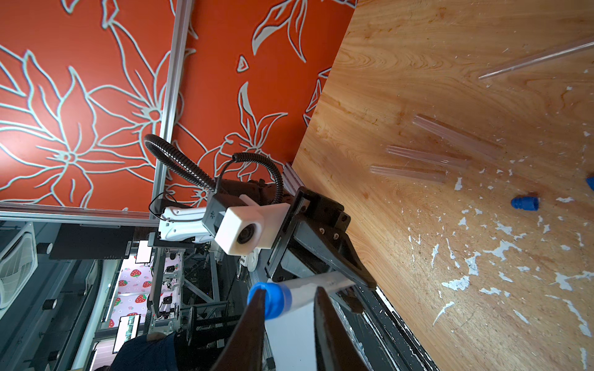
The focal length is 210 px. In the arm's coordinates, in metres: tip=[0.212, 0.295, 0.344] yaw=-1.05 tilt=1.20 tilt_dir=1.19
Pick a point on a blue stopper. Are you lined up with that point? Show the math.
Blue stopper: pixel (527, 202)
Going straight down, the gripper lands at: (519, 279)
Offset right in the picture ≈ 0.032 m
Offset up in the picture ≈ 0.081 m
Picture right, in the arm's axes = (cos(yaw), sin(yaw)) = (cos(-1.05), sin(-1.05)) = (0.498, -0.867)
Picture up, in the arm's axes = (-sin(yaw), cos(yaw)) = (0.867, 0.498)
Move = offset right × picture right + offset up × picture up = 0.032 × (0.498, -0.867) + 0.081 × (0.867, 0.498) = (0.086, 0.013) m
New position = tip + move = (0.212, 0.295) + (0.086, 0.013) = (0.298, 0.308) m
Length of the move = √(0.086² + 0.013²) = 0.087 m
Lined up (within 0.02 m)? 0.087 ≥ 0.02, so no
